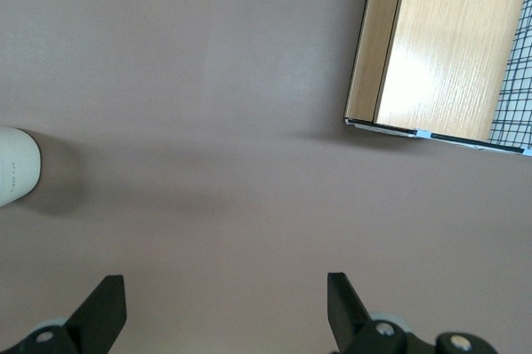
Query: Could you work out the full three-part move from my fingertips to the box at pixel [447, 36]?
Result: 0.254 meters right, 0.162 meters up and 0.294 meters forward, gripper frame.
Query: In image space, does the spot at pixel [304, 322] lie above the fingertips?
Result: No.
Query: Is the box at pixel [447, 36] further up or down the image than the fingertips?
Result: In the image, the box at pixel [447, 36] appears further up.
